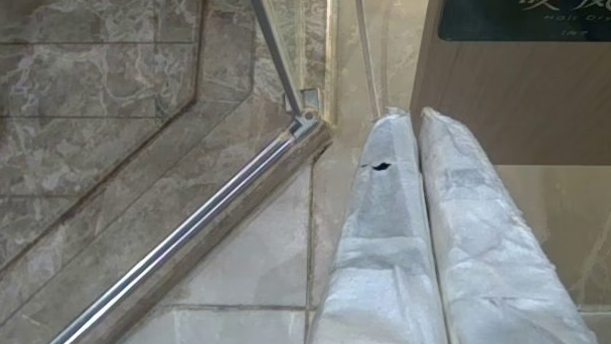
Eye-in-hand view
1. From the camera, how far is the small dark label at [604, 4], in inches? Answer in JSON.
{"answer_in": 7.7}
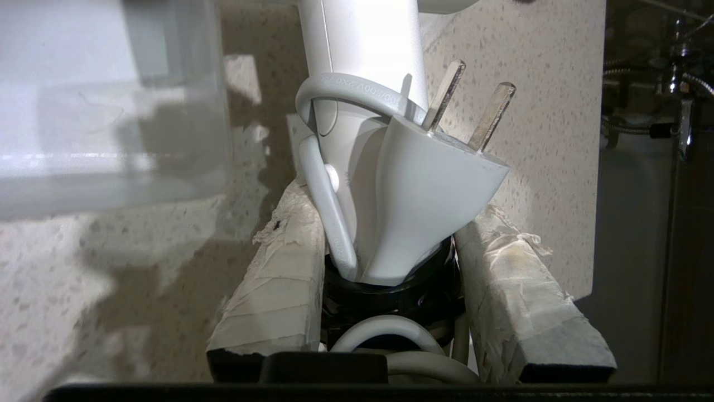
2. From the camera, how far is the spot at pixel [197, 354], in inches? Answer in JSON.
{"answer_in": 6.9}
